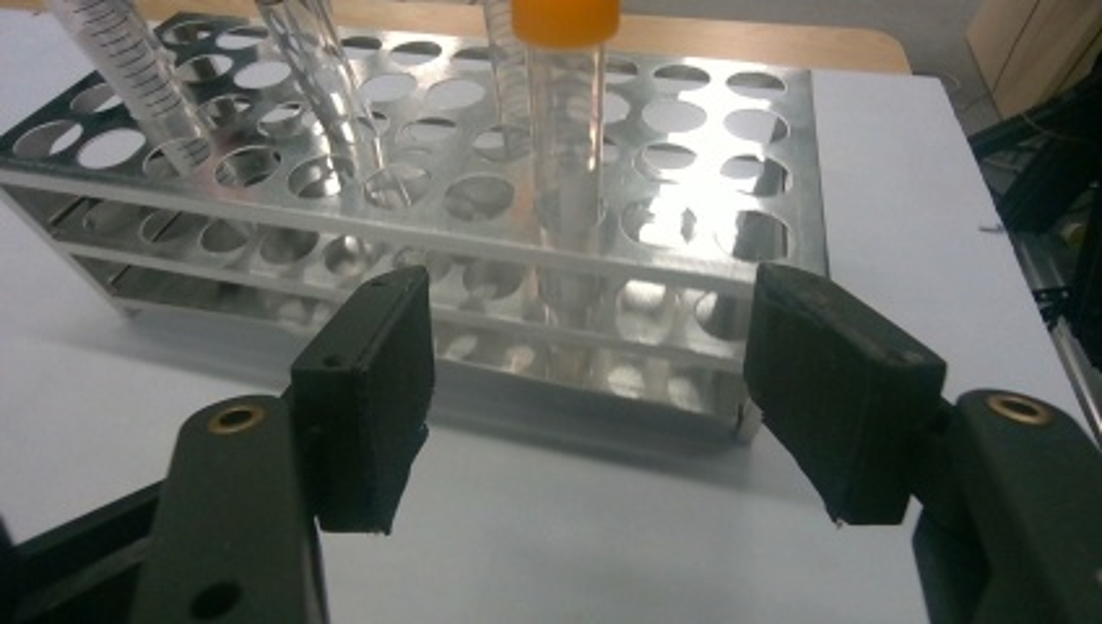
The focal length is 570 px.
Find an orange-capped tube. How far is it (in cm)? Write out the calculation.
Pixel: (552, 27)
Endpoints: (515, 24), (617, 24)
Apparent size = 617 − 515 = 102 px
Physical size ≈ 1.9 cm
Depth = focal length × physical size / apparent size = 570 × 1.9 / 102 = 10.6 cm
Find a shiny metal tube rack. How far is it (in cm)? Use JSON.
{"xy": [250, 240], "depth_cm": 17.4}
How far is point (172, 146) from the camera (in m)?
0.17
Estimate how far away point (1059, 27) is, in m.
1.17
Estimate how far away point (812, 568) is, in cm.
15.8
